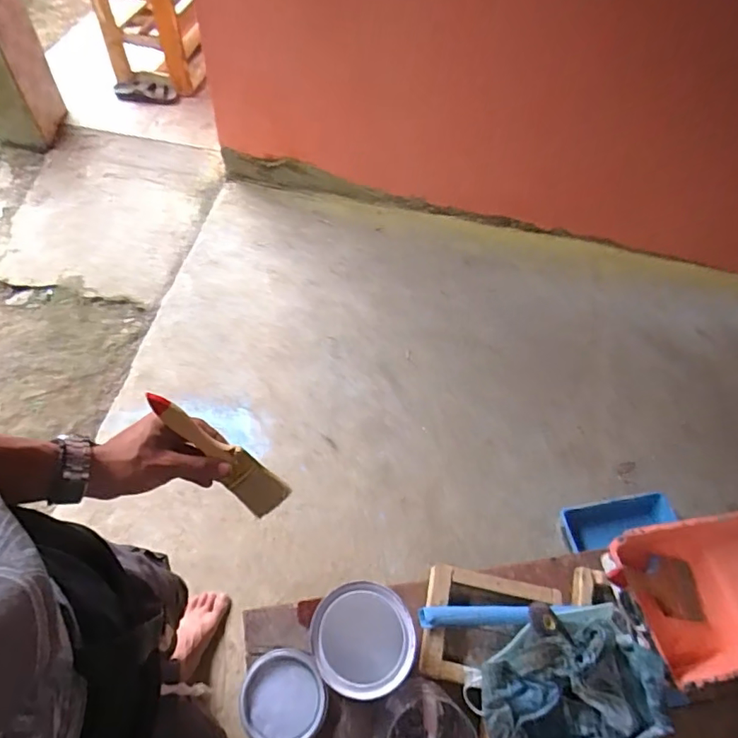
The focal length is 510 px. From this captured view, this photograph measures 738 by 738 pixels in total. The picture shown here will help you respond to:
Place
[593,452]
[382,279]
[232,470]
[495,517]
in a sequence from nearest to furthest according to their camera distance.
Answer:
[232,470] < [495,517] < [593,452] < [382,279]

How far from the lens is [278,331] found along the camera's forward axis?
148.8cm

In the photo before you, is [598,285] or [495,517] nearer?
[495,517]

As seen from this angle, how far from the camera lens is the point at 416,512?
1.21 m

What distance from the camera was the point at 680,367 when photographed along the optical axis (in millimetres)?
1488

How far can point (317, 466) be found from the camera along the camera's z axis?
4.210 ft

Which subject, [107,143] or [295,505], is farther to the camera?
[107,143]

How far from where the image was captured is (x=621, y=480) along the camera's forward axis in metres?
1.28

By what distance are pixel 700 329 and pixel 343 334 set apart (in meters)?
1.05

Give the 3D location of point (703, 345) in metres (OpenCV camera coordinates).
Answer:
(0.963, -0.067, 1.529)

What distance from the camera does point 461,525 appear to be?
116.5cm

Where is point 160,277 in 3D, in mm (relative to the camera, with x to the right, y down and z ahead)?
(-643, -281, 1545)

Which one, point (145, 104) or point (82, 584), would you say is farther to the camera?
point (145, 104)

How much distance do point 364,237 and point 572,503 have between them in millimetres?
994

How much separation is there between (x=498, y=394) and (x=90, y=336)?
1158mm

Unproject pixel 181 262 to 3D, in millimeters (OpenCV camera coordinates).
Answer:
(-601, -339, 1610)

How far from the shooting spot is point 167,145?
5.733ft

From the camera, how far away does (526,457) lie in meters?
1.29

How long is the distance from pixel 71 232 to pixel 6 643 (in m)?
1.69

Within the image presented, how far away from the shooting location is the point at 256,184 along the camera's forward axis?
1723 mm

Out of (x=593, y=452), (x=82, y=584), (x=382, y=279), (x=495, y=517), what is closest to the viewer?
(x=82, y=584)

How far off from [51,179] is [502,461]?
1689mm

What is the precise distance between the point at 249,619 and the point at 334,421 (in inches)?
29.78
